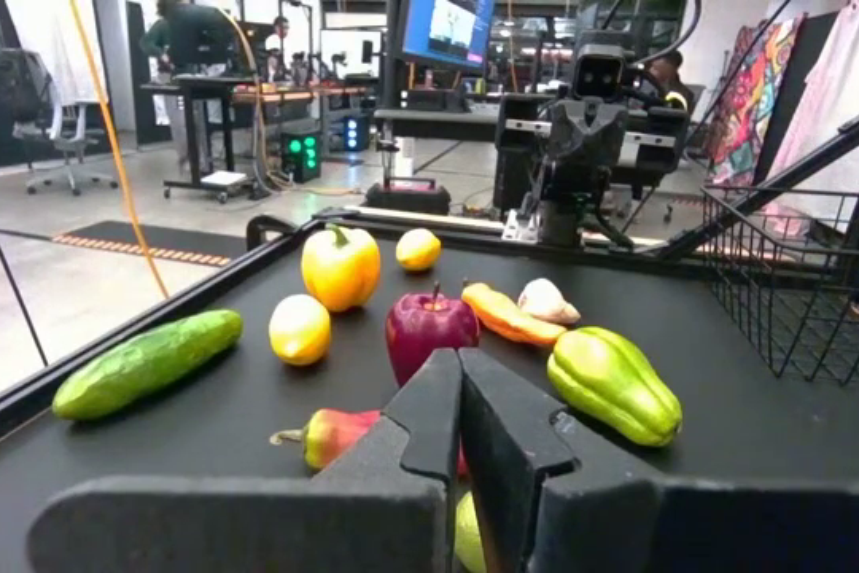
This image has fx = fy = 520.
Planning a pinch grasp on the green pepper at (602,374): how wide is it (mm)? 60
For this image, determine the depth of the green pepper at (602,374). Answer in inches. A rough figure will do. 14
